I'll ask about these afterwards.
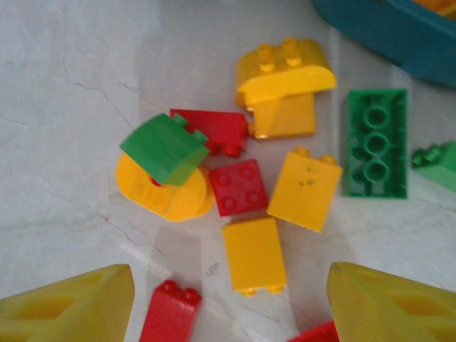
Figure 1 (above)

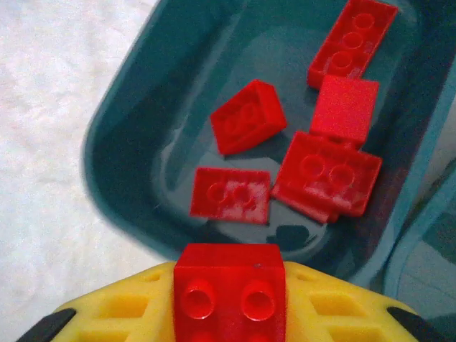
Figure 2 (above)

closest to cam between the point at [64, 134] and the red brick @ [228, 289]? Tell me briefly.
Closer: the red brick @ [228, 289]

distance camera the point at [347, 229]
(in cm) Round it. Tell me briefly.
17 cm from the camera.

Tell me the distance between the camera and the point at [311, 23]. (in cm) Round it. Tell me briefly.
22 cm or so.

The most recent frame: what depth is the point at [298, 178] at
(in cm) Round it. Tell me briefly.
16 cm from the camera.

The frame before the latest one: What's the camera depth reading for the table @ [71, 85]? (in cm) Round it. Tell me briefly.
It's about 23 cm away.

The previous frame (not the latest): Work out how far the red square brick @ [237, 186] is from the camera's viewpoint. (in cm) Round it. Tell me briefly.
Depth: 18 cm.

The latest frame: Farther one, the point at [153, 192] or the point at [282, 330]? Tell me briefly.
I think the point at [153, 192].

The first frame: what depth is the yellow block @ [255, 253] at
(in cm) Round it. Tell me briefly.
16 cm or so.

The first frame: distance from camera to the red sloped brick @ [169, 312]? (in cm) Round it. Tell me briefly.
Roughly 18 cm.

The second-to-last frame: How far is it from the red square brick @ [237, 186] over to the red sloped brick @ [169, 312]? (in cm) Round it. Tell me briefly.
The distance is about 9 cm.

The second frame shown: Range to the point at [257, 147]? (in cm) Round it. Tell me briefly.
Looks like 20 cm.

